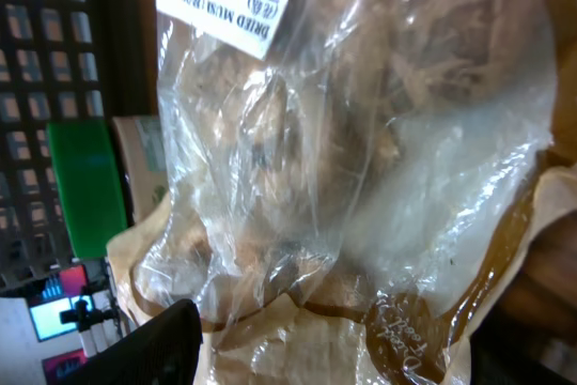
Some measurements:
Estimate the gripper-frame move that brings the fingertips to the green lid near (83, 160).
Left by 10.8cm, then up by 1.8cm, then forward by 7.6cm

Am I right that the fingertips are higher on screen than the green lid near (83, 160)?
No

